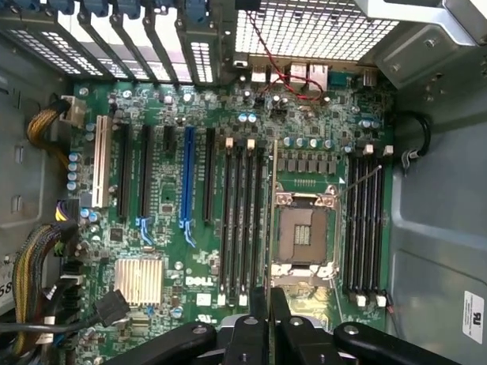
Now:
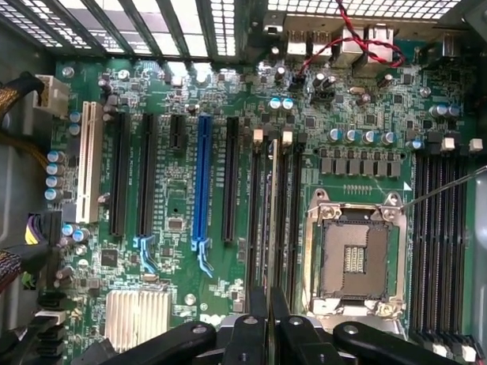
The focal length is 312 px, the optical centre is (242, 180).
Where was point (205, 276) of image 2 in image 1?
[190, 247]
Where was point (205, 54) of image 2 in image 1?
[190, 79]
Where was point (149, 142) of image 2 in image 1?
[148, 146]
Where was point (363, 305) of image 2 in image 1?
[308, 268]
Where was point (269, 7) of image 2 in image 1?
[236, 50]
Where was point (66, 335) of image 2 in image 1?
[83, 293]
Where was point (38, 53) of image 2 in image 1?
[61, 78]
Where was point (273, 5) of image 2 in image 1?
[239, 49]
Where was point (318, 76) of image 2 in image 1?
[274, 98]
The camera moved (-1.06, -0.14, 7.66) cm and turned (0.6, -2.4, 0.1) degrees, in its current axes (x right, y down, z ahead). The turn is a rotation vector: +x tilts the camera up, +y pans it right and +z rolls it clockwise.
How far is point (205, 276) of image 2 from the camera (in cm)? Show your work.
Match in image 1: (190, 247)
Lens distortion: small
With the camera's turn undone = (190, 247) rotated by (-0.6, 2.4, -0.1) degrees = (203, 250)
Disparity in y = 250 − 276 = -26 px
Pixels from centre = 250 − 180 = 70 px
Depth = (focal length × move down − pixels from centre × move ahead) / disparity = (312 × (-0.14) − 70 × 7.66) / (-26) = (-43.68 − 536.2) / (-26) = -579.88 / (-26) = 22.3 cm
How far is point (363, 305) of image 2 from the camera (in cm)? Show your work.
Match in image 1: (308, 268)
Lens distortion: small
With the camera's turn undone = (308, 268) rotated by (-0.6, 2.4, -0.1) degrees = (322, 272)
Disparity in x = 322 − 363 = -41 px
Pixels from centre = 322 − 242 = 80 px
Depth = (focal length × move right − pixels from centre × move ahead) / disparity = (312 × (-1.06) − 80 × 7.66) / (-41) = (-330.72 − 612.8) / (-41) = -943.52 / (-41) = 23.0 cm
